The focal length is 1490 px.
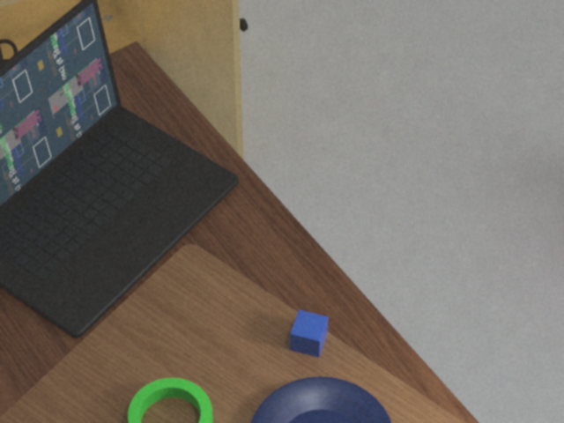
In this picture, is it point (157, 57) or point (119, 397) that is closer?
point (119, 397)

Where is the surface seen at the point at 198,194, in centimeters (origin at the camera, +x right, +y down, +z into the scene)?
(-11.6, -2.4, 207.2)

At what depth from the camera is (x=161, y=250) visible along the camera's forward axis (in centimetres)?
201.1

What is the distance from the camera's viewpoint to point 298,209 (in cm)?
318.1

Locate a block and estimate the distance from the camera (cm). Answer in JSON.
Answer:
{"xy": [308, 333], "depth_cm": 189.4}

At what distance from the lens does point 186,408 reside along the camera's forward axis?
187.1 centimetres

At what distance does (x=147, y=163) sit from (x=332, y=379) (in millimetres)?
441

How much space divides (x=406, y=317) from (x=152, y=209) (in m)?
1.066

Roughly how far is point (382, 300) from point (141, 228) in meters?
1.087

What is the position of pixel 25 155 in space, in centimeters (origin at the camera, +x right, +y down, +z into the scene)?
(-35.1, -7.7, 204.7)

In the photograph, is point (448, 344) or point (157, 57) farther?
point (157, 57)

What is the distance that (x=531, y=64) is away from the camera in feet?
11.312

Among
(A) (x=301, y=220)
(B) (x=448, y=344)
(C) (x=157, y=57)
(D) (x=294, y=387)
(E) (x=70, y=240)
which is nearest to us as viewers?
(D) (x=294, y=387)

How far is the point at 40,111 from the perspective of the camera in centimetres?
203.3

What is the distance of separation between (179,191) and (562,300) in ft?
3.982

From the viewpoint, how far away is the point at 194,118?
217.6 centimetres

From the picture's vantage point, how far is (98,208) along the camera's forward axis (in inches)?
80.89

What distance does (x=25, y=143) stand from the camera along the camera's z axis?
2035 millimetres
